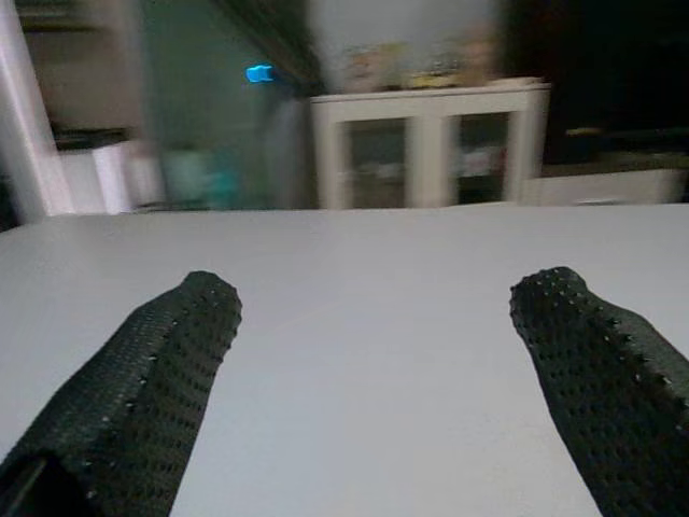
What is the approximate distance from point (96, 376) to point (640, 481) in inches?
3.18

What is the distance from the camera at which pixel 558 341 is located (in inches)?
3.37

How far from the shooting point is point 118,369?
6.3 centimetres

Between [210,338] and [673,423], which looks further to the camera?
[210,338]

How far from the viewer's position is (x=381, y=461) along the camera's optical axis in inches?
8.93

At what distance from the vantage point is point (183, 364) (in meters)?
0.076

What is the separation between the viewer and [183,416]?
2.95 inches

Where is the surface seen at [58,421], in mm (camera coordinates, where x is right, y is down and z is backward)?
(-37, 22, -56)

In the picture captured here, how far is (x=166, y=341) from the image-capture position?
7.0 centimetres

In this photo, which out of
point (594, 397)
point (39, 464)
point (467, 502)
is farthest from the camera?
point (467, 502)

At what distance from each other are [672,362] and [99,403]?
8.2 centimetres

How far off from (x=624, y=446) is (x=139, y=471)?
72mm

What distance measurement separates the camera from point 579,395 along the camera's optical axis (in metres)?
0.078

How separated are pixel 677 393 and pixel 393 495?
180mm

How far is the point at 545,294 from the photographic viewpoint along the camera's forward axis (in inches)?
3.57

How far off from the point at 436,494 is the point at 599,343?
0.167 m

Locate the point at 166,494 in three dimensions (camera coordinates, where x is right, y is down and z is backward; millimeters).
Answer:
(-28, 38, -68)

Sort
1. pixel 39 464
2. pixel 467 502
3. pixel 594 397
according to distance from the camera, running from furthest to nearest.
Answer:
pixel 467 502
pixel 594 397
pixel 39 464

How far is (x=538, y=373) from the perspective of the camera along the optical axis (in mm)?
94

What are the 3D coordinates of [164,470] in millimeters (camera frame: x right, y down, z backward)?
(-28, 34, -67)

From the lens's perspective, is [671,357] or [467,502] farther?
[467,502]

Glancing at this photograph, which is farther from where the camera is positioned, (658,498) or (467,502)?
(467,502)
